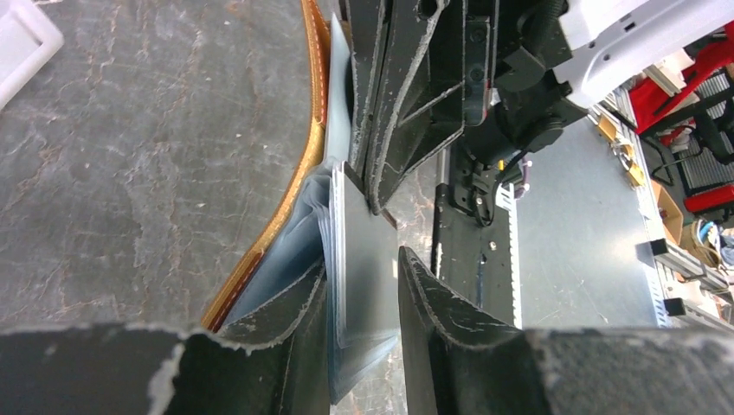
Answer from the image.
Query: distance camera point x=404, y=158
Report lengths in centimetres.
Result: About 16.1 cm.
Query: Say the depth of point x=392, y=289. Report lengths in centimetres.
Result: About 16.0 cm.
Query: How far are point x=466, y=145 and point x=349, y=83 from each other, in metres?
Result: About 0.331 m.
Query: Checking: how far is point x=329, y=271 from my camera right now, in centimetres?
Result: About 11.4 cm.
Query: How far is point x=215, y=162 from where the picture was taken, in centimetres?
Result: About 30.1 cm.
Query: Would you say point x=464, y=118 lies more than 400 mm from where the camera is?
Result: No.
